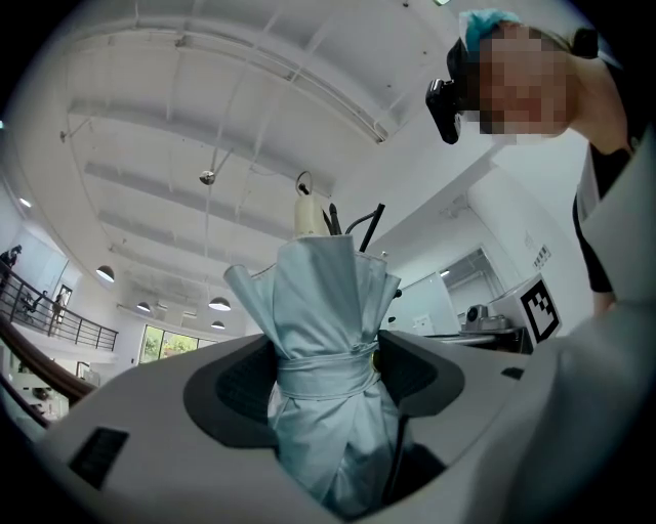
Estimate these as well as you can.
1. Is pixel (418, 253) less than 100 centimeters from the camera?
no
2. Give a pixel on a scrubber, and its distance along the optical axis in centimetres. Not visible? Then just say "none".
none
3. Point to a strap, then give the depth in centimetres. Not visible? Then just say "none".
(326, 369), 7 centimeters
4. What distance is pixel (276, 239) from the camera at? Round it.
348 centimeters
